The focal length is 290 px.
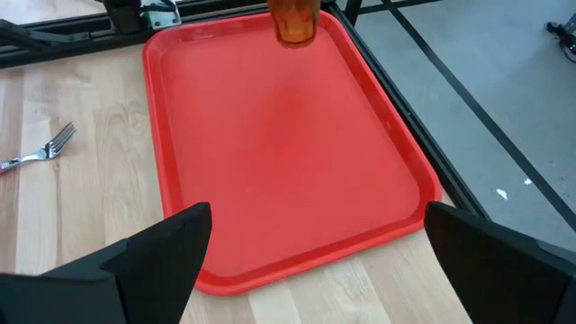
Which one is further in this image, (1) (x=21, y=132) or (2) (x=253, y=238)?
(1) (x=21, y=132)

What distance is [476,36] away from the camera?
2111mm

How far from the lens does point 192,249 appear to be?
0.294 ft

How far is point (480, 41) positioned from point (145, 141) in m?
2.461

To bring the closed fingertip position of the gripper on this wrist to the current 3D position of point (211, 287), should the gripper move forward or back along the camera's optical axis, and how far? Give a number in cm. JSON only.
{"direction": "forward", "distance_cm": 20.7}

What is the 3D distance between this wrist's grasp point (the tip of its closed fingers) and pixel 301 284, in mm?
262

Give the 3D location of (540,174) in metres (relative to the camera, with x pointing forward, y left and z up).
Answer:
(1.571, -1.378, -0.056)

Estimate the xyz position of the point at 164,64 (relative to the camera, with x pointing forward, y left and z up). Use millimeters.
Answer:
(488, 209, 168)

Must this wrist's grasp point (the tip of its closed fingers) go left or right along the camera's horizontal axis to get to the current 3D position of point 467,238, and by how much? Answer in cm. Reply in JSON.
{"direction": "right", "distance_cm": 4.2}

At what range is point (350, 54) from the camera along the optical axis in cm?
51.9

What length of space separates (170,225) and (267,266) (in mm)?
281

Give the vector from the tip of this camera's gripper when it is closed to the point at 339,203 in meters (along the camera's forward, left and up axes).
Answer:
(0.283, -0.059, -0.035)

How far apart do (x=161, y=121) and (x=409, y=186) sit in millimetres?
368

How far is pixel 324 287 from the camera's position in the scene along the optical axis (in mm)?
341

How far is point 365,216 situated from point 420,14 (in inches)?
92.55

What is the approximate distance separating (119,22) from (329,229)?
46.9cm

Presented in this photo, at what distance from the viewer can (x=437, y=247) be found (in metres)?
0.098

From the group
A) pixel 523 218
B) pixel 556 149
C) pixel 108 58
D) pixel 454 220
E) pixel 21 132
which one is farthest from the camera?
pixel 556 149

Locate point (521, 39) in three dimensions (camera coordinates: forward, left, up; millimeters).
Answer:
(2128, -1726, 921)

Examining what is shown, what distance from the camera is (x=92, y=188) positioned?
377mm

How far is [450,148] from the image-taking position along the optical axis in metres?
1.613

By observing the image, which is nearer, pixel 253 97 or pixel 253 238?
pixel 253 238

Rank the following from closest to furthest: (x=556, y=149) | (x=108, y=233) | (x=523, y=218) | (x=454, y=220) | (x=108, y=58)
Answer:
1. (x=454, y=220)
2. (x=108, y=233)
3. (x=108, y=58)
4. (x=523, y=218)
5. (x=556, y=149)

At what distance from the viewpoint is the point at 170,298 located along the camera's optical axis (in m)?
0.078

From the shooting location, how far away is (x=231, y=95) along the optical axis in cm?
46.9

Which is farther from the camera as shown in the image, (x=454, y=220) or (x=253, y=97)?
(x=253, y=97)

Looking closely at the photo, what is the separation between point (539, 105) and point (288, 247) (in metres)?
2.219
